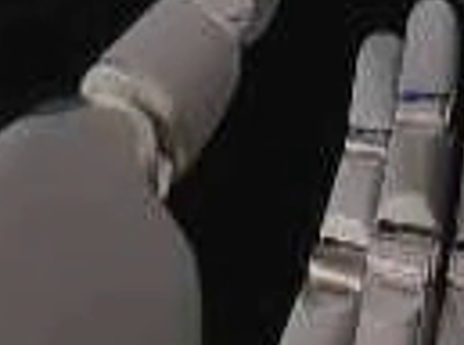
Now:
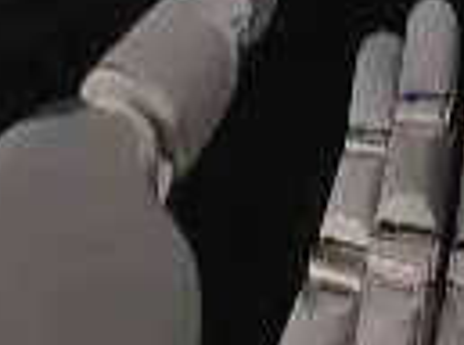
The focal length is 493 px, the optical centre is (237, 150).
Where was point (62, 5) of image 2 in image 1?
out of view
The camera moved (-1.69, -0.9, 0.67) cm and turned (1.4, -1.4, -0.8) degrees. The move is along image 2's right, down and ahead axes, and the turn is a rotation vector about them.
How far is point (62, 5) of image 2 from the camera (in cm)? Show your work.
Same point in image 1: out of view, so can't triangulate
Estimated depth ≈ 99.9 cm
